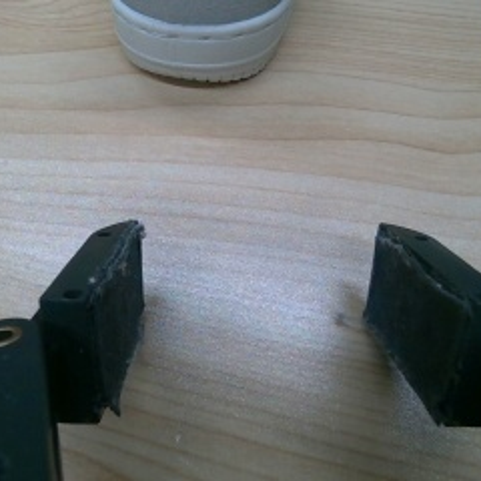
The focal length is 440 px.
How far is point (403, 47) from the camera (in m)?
0.157
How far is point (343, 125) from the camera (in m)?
0.138
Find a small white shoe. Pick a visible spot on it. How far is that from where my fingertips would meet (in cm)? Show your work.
Where the fingertips would meet: pixel (256, 265), depth ≈ 11.2 cm
Small white shoe: pixel (205, 41), depth ≈ 13.0 cm
Ahead = object depth − fingertip depth = 13.0 − 11.2 = 1.8 cm
Right of the fingertips ≈ -1.4 cm
Down from the fingertips ≈ -6.6 cm
Straight-line distance = √(ahead² + right² + down²) = √(1.8² + (-1.4)² + (-6.6)²) = 7.0 cm
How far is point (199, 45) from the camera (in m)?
0.130
